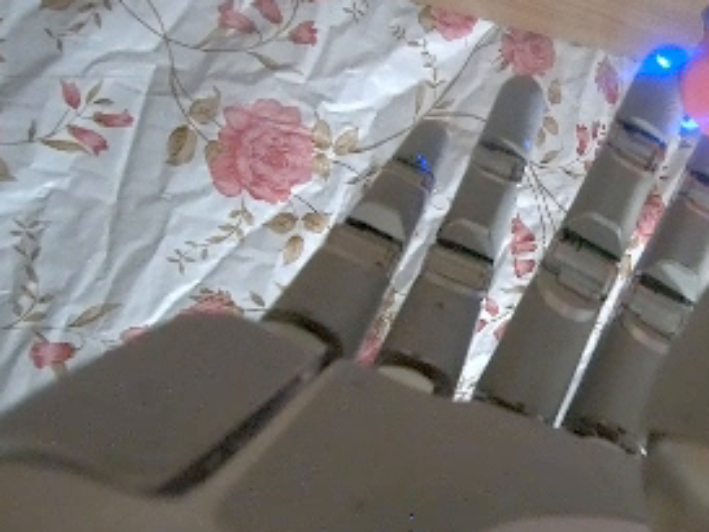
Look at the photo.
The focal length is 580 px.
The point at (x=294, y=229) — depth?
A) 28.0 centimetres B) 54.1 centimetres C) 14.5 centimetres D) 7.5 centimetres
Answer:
B) 54.1 centimetres
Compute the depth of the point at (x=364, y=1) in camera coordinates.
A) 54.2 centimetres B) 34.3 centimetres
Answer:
A) 54.2 centimetres
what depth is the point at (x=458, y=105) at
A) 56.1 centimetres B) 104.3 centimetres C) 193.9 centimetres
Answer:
A) 56.1 centimetres
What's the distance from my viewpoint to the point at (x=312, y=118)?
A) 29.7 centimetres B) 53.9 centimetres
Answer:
B) 53.9 centimetres
